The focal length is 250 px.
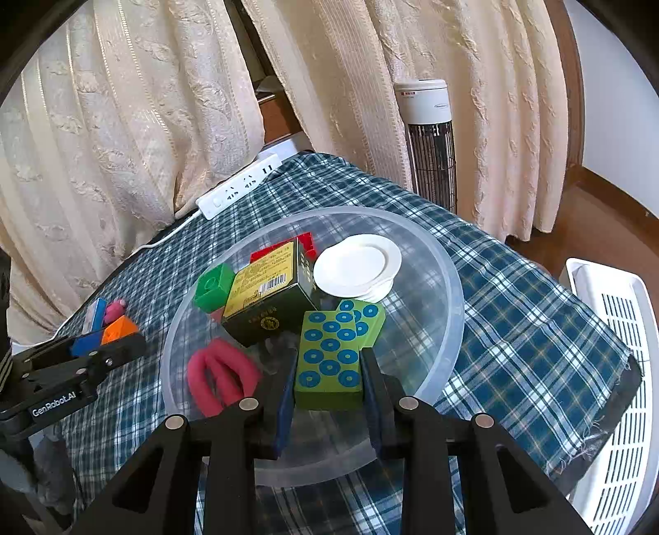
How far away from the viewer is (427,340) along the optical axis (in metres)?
0.15

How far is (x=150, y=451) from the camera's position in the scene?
0.05 m

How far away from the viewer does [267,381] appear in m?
0.09

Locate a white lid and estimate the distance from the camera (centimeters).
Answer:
(355, 266), 18.8 centimeters

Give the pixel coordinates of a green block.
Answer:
[214, 285]

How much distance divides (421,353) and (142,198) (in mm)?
540

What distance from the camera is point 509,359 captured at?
120 mm

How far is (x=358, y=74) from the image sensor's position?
13.48 inches

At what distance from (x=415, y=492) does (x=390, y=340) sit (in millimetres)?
120

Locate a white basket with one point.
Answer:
[635, 329]

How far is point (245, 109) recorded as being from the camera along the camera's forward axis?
1.133 ft

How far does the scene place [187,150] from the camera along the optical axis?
419mm

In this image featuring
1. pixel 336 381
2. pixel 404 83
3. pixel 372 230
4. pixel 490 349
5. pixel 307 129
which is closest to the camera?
pixel 336 381

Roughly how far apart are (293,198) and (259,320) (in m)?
0.25

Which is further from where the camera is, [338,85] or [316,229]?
[338,85]

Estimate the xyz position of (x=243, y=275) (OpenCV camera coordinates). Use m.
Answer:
(-0.071, -0.011, 0.196)

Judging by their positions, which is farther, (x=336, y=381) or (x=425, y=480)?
(x=336, y=381)

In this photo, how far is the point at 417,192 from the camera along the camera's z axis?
1.843 feet

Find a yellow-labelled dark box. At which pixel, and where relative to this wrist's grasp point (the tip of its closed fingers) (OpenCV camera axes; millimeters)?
(268,300), offset (-40, -30, 24)

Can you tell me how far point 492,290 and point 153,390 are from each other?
0.31 m

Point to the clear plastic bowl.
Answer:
(451,283)

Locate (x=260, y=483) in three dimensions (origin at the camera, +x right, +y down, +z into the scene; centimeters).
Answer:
(-3.3, 9.0, 8.9)
